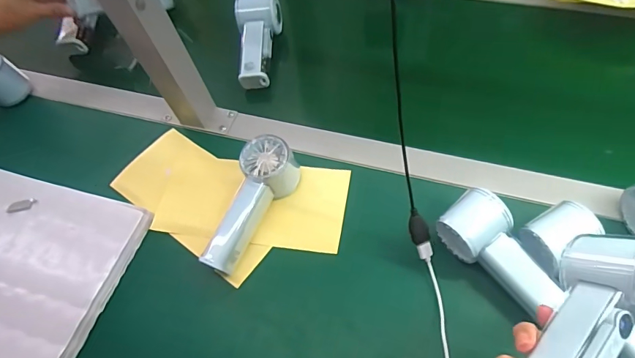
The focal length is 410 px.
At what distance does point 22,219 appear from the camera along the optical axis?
19.91 inches

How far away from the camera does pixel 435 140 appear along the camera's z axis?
949mm

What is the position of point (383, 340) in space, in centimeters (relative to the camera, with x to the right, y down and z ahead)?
(6.4, 15.3, 39.0)

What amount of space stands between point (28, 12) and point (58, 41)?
0.249 feet

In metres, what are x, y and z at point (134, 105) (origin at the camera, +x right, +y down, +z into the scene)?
(-0.374, -0.152, 0.884)

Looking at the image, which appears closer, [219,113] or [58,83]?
[219,113]

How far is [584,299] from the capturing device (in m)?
0.263

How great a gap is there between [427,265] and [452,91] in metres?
0.600

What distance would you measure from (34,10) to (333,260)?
0.551 meters

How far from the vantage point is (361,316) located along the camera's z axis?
40.5cm

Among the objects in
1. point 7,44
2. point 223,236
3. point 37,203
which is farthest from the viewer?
point 7,44

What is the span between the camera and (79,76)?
721 millimetres

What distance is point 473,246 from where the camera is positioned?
1.258 feet

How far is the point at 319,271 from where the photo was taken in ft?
1.443

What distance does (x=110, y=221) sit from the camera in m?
0.493

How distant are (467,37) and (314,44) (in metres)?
0.324

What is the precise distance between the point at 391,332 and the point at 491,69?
26.27 inches

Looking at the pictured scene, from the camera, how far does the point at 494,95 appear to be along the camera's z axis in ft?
2.841

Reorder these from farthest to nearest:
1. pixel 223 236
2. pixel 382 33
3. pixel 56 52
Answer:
pixel 382 33
pixel 56 52
pixel 223 236

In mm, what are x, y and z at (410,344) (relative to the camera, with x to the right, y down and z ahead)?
(89, 156, 385)

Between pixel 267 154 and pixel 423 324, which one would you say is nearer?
pixel 423 324

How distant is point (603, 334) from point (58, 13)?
2.540 ft

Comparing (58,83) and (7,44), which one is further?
(58,83)
